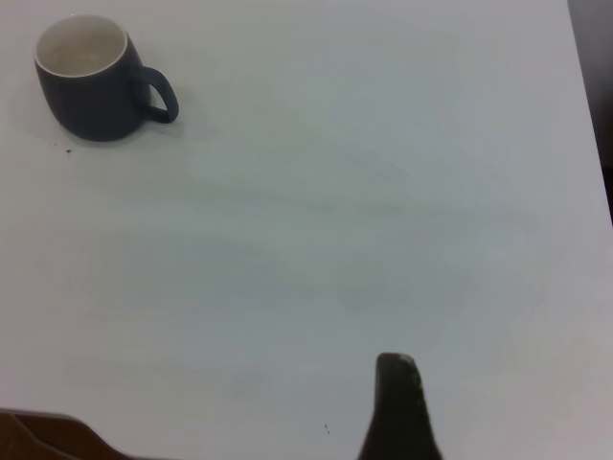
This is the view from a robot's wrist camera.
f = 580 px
- The surface at (x=527, y=62) to the surface at (x=498, y=86), how far?
A: 5.1cm B: 8.8cm C: 15.2cm
- A
- does the surface at (x=192, y=395) sit closer to the lens than the surface at (x=498, y=86) does
A: Yes B: No
- A
- Depth-wise, which is further back, the surface at (x=465, y=310) or the surface at (x=337, y=73)?
A: the surface at (x=465, y=310) B: the surface at (x=337, y=73)
- B
- between the surface at (x=527, y=62) and the surface at (x=147, y=351) which is further from camera
A: the surface at (x=527, y=62) B: the surface at (x=147, y=351)
- A
- How far does the camera sit from the surface at (x=453, y=440)?
A: 95.6cm B: 44.8cm
- B
- How far off is the surface at (x=192, y=395) from the surface at (x=147, y=351)?
A: 8.5cm B: 13.6cm C: 5.3cm
- C
